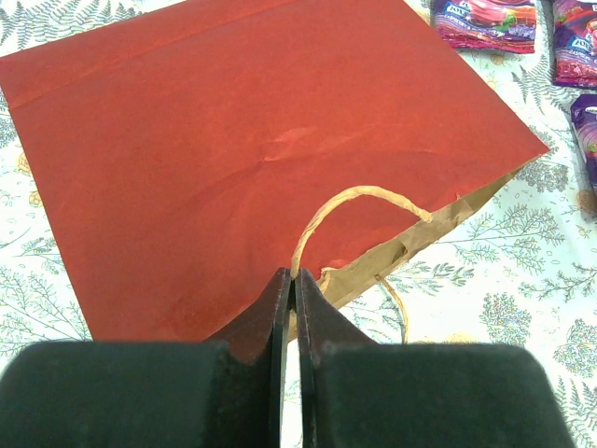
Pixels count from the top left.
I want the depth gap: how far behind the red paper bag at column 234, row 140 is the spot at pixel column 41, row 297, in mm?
85mm
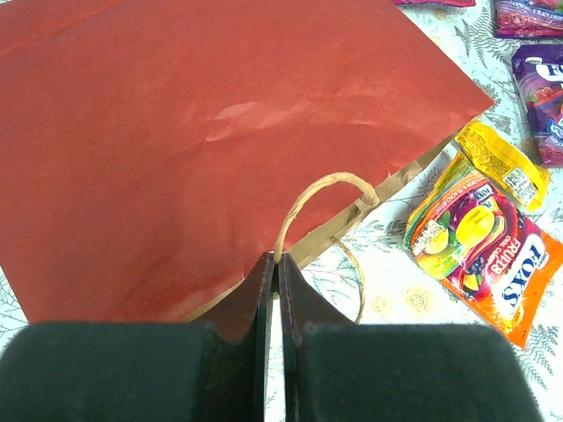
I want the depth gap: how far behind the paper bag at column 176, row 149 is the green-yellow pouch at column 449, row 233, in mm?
149mm
